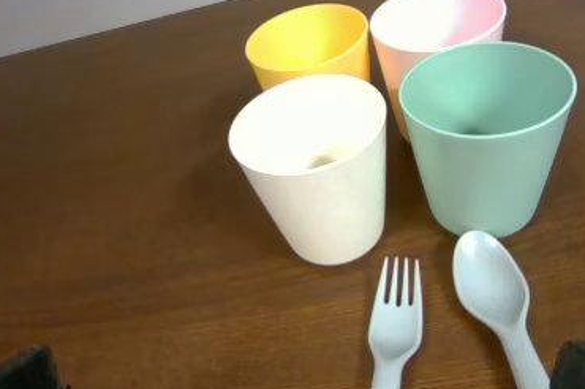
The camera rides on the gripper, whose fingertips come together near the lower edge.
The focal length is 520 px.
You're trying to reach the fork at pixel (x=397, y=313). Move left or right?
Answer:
Right for the fork at pixel (x=397, y=313).
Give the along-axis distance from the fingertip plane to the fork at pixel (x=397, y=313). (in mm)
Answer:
130mm more.
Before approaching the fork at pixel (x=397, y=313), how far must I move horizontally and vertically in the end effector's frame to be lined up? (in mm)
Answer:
Move the gripper 42mm to the right and 95mm down.
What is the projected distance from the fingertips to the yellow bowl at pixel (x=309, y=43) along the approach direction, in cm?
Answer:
Estimated 28.5cm.
